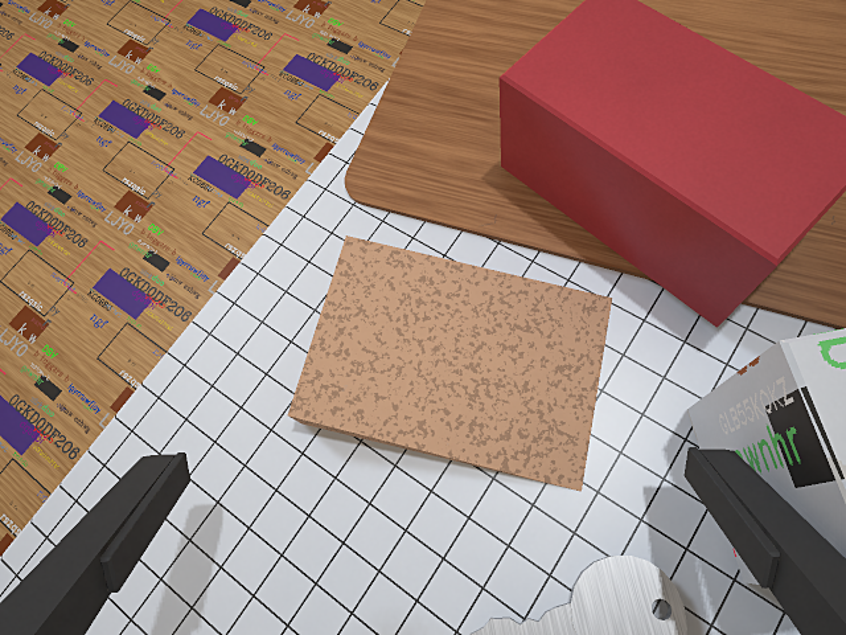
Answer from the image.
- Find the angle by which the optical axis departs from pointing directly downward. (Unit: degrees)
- 22 degrees
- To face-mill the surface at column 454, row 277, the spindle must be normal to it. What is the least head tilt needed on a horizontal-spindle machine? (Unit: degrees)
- 81 degrees
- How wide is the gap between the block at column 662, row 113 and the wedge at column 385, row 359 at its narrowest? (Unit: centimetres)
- 1 cm
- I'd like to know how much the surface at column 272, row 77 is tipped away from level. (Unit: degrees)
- 0 degrees
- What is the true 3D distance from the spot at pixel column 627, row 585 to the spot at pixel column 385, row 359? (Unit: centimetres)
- 7 cm
